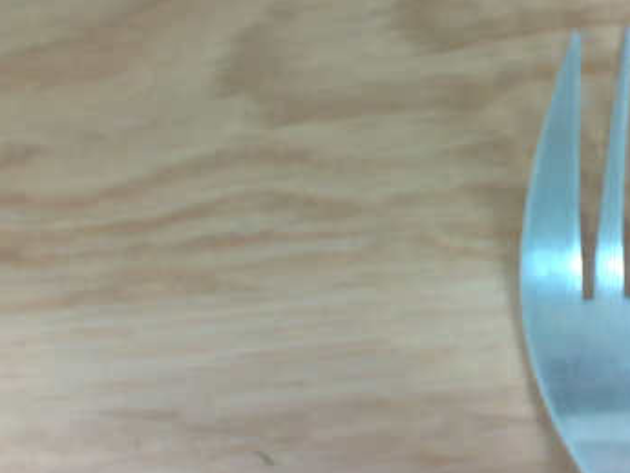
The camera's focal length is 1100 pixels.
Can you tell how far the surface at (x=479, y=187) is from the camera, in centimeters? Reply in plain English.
The surface at (x=479, y=187) has a depth from the camera of 14.2 cm.
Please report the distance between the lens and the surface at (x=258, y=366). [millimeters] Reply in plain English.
The distance from the camera to the surface at (x=258, y=366) is 145 mm.
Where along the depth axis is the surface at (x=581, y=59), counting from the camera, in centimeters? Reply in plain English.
The camera sees the surface at (x=581, y=59) at a depth of 14.1 cm.
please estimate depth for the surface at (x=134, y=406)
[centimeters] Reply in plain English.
The estimated depth of the surface at (x=134, y=406) from the camera is 14.6 cm.
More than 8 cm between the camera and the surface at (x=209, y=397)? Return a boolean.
true
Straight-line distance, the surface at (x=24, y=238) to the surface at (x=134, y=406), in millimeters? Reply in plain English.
The Euclidean distance from the surface at (x=24, y=238) to the surface at (x=134, y=406) measures 26 mm.
